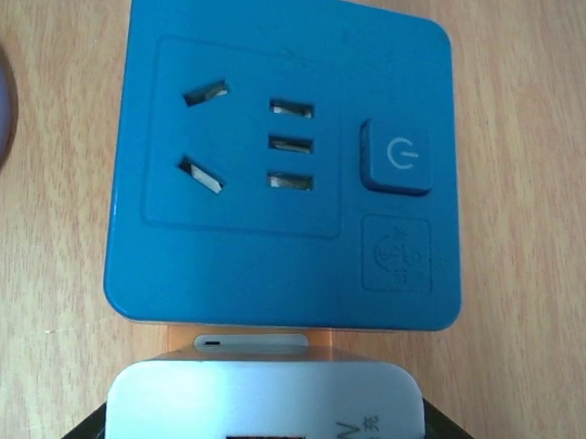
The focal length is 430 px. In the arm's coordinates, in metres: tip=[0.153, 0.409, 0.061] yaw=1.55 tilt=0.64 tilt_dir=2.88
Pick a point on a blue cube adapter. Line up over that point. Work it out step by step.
Blue cube adapter: at (283, 195)
Spot straight below the gripper: (263, 407)
Error right in the image ~ -0.004 m
Error up in the image ~ 0.038 m
Image right, in the arm's axes = (cos(yaw), sin(yaw)) = (cos(1.55), sin(1.55)) = (0.021, 1.000)
Image up, in the arm's axes = (-sin(yaw), cos(yaw)) = (-1.000, 0.021)
Move = error right * image right + error up * image up = -0.004 * (0.021, 1.000) + 0.038 * (-1.000, 0.021) = (-0.038, -0.003) m
Goal = tip + move = (0.153, 0.409) + (-0.038, -0.003) = (0.115, 0.406) m
Length of the move = sqrt((-0.038)**2 + (-0.003)**2) = 0.038 m
Lined up to begin with (within 0.02 m)? 0.038 >= 0.02, so no
